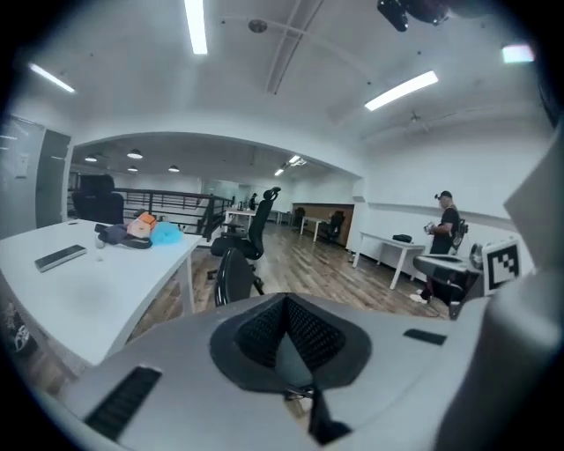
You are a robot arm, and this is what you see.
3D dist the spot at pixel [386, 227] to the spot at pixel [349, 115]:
2.94 m
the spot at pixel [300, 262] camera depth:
2.59 m
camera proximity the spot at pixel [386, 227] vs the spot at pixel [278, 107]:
The spot at pixel [278, 107]
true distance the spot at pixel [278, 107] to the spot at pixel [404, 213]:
3.86 m
